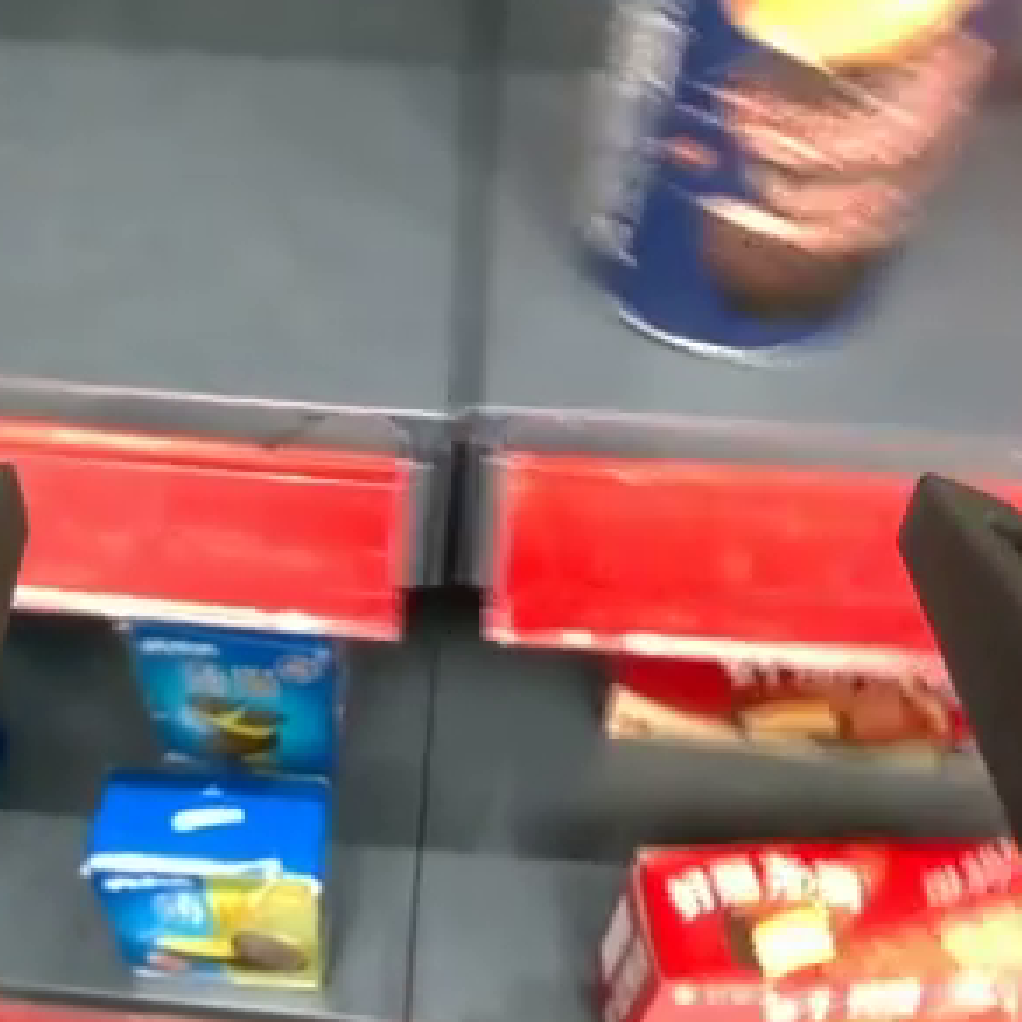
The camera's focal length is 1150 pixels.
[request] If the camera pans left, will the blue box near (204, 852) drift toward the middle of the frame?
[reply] yes
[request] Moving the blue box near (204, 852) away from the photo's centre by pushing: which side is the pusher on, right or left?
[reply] right
